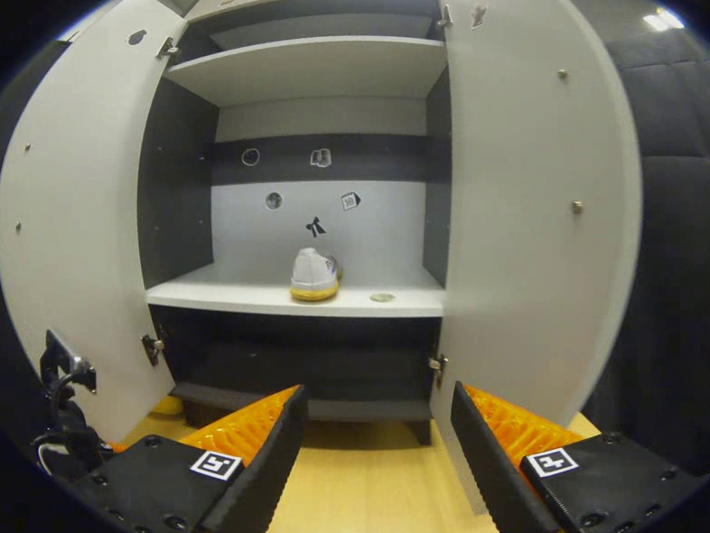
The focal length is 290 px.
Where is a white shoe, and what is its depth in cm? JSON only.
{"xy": [314, 267], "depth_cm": 35.4}
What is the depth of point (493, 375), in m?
0.23
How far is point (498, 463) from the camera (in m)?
0.07
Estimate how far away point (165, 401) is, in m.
0.38
